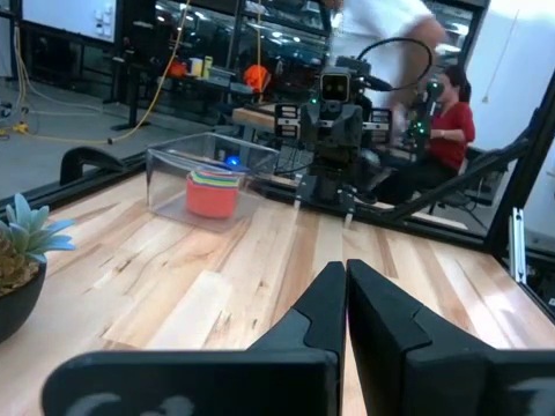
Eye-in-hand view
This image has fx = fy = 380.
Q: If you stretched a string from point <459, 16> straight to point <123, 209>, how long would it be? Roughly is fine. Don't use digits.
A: one hundred sixty-eight inches
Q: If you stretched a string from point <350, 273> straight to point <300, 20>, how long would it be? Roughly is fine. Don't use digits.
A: one hundred seventy-two inches
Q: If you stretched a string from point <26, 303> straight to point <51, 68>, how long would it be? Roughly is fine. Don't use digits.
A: two hundred seven inches
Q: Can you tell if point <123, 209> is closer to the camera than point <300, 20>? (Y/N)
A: Y
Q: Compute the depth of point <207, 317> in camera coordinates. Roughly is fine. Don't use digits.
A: fifteen inches
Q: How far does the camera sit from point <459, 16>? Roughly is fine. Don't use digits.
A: one hundred forty-seven inches
